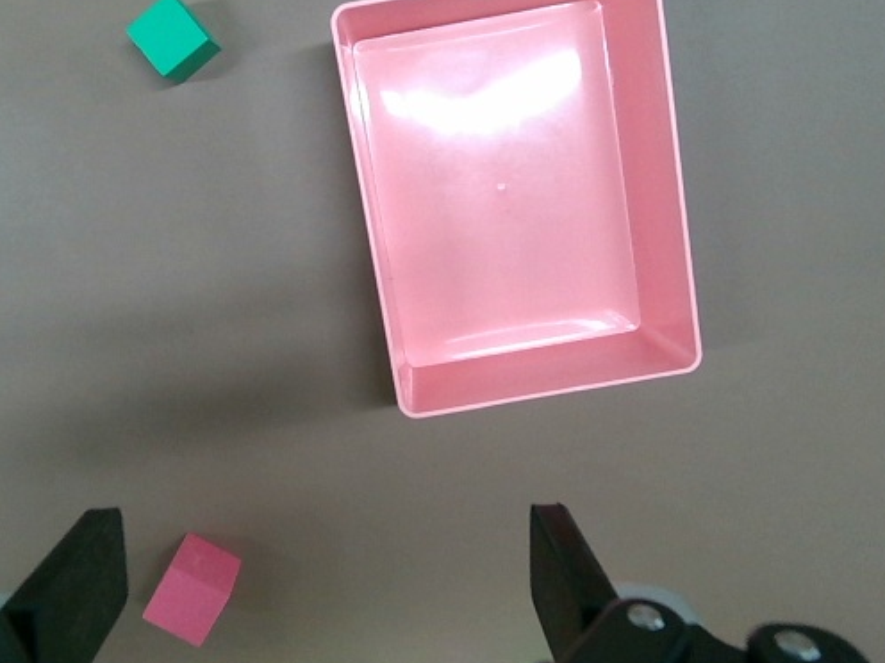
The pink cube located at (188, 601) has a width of 59 mm.
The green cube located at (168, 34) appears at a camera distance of 557 mm.
